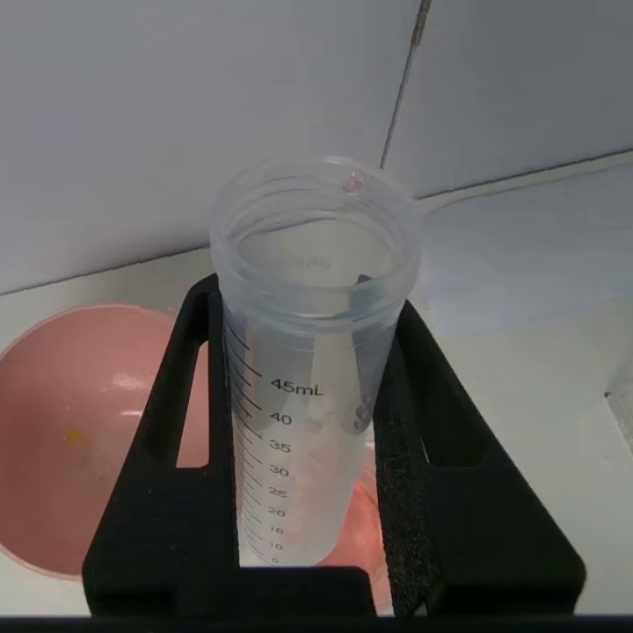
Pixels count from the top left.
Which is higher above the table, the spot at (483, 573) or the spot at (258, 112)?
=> The spot at (483, 573).
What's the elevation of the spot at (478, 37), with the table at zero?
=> 145 millimeters.
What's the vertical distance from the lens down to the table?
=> 380 millimeters.
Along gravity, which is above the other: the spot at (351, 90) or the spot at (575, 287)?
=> The spot at (351, 90).
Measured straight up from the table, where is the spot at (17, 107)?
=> 170 millimeters.
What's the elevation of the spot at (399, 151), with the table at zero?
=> 58 millimeters.
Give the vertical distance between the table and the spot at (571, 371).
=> 0 millimeters.
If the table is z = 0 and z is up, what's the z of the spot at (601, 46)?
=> 118 millimeters.
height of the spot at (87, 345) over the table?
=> 50 millimeters.
